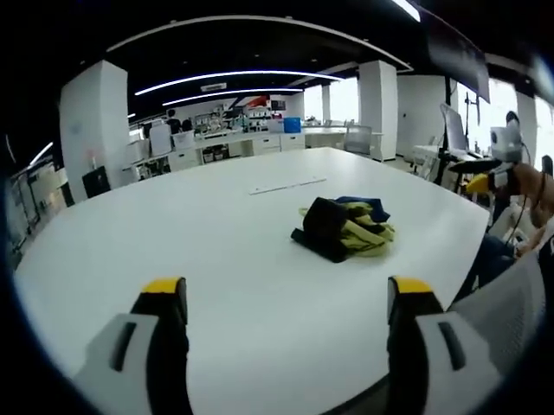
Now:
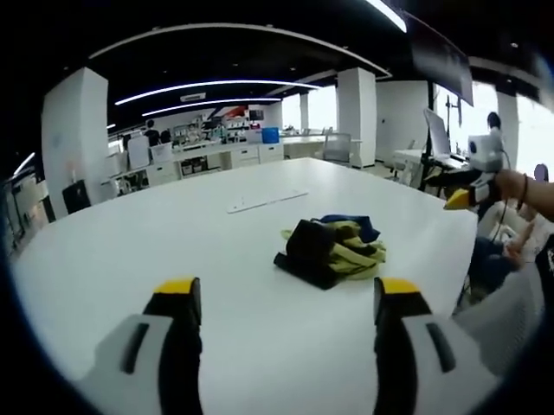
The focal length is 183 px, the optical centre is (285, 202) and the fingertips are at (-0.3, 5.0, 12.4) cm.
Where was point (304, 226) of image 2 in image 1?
[319, 203]
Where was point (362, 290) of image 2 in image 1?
[371, 267]
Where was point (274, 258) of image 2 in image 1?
[291, 233]
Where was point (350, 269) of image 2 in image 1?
[360, 246]
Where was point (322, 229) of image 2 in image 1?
[336, 207]
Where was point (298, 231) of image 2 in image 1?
[313, 208]
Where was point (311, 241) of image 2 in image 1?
[325, 218]
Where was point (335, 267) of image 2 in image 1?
[346, 242]
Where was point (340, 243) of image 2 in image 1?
[352, 220]
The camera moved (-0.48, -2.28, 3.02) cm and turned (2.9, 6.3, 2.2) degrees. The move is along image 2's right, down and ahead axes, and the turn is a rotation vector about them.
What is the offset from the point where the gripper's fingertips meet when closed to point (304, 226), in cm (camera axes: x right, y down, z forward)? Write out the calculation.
Same point in image 1: (319, 203)
Lens distortion: small
With the camera's turn undone = (319, 203) rotated by (-2.9, -6.3, -2.2) degrees = (299, 211)
Parallax in y = 211 − 226 = -15 px
Pixels from centre = 211 − 202 = 9 px
Depth = (focal length × move down − pixels from centre × move ahead) ÷ parallax = (183 × (-2.28) − 9 × 3.02) ÷ (-15) = (-417.24 − 27.18) ÷ (-15) = -444.42 ÷ (-15) = 29.6 cm
Right of the camera ≈ 3.2 cm
Down from the camera ≈ 3.8 cm
Offset = (right, down, depth) − fingertips = (3.2, 3.8, 29.6) − (-0.3, 5.0, 12.4) = (3.5, -1.2, 17.2) cm
If I closed now, would that point be between the fingertips? no
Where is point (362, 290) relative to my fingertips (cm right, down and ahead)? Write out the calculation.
Same point in image 1: (371, 267)
Lens distortion: too large to triangulate
Depth by eye ≈ 25.6 cm
Right of the camera ≈ 12.7 cm
Down from the camera ≈ 14.5 cm
Offset = (right, down, depth) − fingertips = (12.7, 14.5, 25.6) − (-0.3, 5.0, 12.4) = (13.0, 9.5, 13.2) cm
If I closed now, would that point be between the fingertips? no
